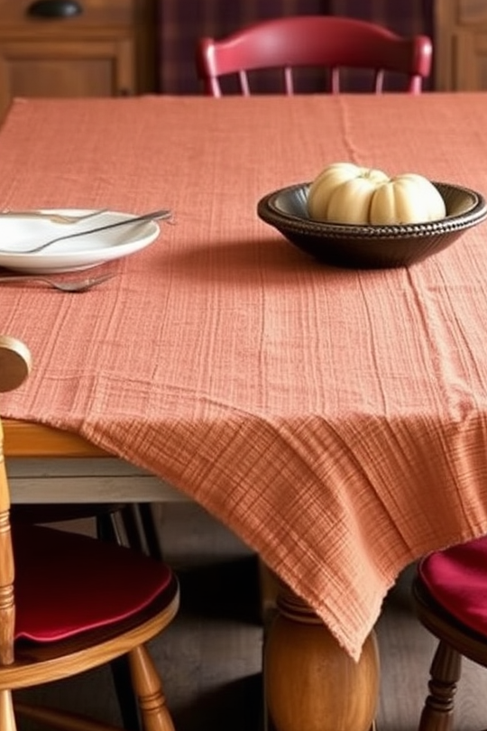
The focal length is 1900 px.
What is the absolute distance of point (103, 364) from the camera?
2.05 metres

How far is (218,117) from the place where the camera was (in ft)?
11.0

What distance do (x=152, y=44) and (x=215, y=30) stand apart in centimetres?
16

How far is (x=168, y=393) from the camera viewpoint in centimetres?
197

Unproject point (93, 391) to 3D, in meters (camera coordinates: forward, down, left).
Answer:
(1.98, 0.03, 0.16)

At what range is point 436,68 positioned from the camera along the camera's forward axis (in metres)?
4.56

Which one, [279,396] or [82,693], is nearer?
[279,396]

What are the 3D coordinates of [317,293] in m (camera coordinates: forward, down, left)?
(2.30, -0.09, -0.09)

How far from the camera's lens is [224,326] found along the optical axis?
7.14ft

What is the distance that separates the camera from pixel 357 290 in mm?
2314

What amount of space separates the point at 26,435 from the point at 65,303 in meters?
0.38

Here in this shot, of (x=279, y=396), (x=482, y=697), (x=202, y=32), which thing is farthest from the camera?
(x=202, y=32)

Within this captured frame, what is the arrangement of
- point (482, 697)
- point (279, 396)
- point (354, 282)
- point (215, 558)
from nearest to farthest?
point (279, 396) < point (354, 282) < point (482, 697) < point (215, 558)

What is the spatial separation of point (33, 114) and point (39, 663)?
1.56 metres

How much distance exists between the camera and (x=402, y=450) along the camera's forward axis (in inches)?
74.9

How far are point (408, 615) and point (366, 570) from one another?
111 cm

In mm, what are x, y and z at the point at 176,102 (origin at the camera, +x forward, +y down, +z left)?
(3478, -482, 123)

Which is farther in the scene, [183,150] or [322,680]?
[183,150]

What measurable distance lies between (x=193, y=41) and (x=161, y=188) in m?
1.75

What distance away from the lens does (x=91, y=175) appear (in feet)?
9.63

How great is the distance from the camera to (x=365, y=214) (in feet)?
7.78

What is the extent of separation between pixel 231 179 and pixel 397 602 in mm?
741

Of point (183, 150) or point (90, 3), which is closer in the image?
point (183, 150)
